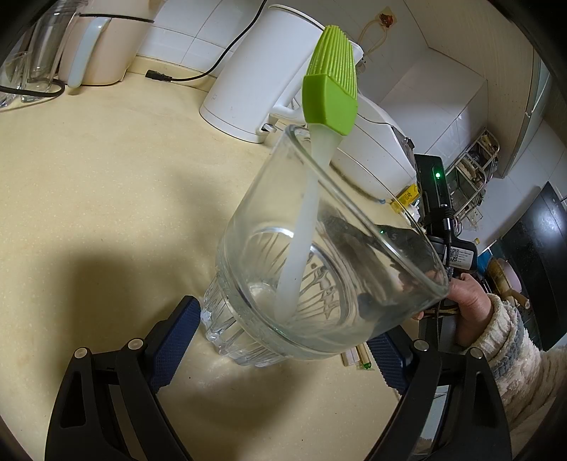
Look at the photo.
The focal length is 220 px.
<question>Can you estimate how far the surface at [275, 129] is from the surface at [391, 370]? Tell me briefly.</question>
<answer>0.366 m or so.</answer>
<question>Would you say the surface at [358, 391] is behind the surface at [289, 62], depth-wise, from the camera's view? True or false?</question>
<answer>false</answer>
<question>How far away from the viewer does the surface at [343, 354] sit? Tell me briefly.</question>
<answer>About 0.158 m.</answer>
